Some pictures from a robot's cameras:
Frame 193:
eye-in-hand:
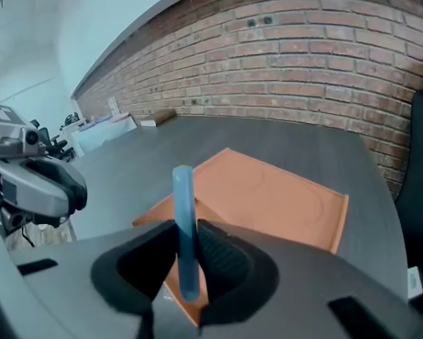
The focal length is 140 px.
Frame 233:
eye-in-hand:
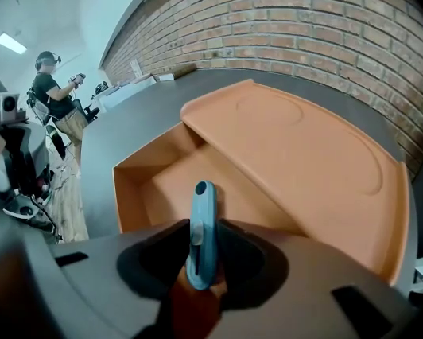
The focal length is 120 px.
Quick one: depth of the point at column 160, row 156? Approximately 15.7 cm.
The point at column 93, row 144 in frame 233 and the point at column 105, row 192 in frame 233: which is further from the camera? The point at column 93, row 144 in frame 233.
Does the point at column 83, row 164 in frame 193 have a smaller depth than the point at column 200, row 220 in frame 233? No.
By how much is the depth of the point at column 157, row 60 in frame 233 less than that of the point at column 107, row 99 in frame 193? 55.2 cm.
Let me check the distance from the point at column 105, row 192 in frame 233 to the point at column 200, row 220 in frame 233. Approximately 19.8 cm.
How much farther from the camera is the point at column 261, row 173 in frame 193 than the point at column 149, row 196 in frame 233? 9.1 cm.
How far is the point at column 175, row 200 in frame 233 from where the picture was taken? Approximately 14.7 cm.
